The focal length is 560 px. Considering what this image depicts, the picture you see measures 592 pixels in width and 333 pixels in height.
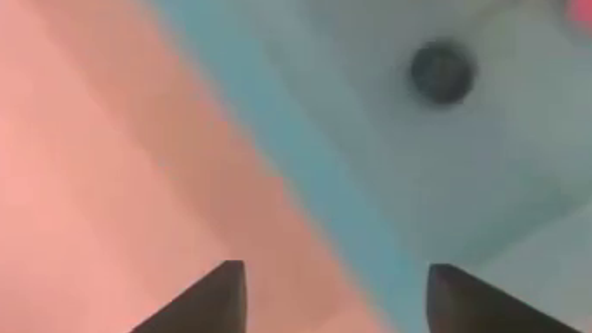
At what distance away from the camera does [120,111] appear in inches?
10.27

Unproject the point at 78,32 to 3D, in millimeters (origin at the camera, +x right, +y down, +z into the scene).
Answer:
(-97, -60, 255)

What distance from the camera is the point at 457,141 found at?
24.5 cm

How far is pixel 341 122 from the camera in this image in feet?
0.819

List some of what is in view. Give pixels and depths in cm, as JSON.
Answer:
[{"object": "dark berry", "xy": [440, 70], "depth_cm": 22.8}]

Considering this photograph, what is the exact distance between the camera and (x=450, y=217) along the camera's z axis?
253 mm

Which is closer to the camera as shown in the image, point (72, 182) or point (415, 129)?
point (415, 129)

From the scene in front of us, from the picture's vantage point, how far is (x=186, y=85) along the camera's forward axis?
0.255 meters

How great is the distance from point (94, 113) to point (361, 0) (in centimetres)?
13.1

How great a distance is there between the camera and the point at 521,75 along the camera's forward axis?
0.776 ft

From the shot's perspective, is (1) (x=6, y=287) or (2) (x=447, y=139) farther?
(1) (x=6, y=287)

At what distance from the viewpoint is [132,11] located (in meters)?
0.250

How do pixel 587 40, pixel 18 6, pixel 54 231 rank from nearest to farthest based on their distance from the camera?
pixel 587 40, pixel 18 6, pixel 54 231

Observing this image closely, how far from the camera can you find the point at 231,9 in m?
0.245

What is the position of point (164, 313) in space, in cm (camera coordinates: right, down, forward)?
(-2.0, 2.2, 8.2)

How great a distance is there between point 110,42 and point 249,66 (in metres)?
0.064

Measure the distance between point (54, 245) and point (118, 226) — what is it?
0.123 feet

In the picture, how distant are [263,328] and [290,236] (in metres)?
0.051
